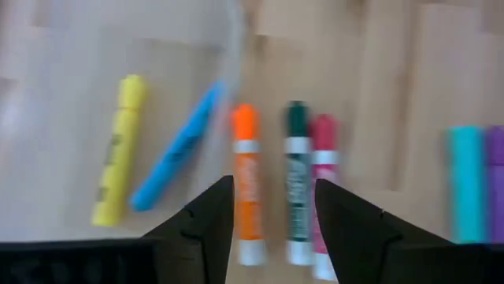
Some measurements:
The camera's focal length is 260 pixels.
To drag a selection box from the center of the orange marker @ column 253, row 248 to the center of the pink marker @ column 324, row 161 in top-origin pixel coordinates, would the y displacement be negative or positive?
negative

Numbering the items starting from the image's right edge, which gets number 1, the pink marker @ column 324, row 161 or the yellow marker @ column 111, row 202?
the pink marker

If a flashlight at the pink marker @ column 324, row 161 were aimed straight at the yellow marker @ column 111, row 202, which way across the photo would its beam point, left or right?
left

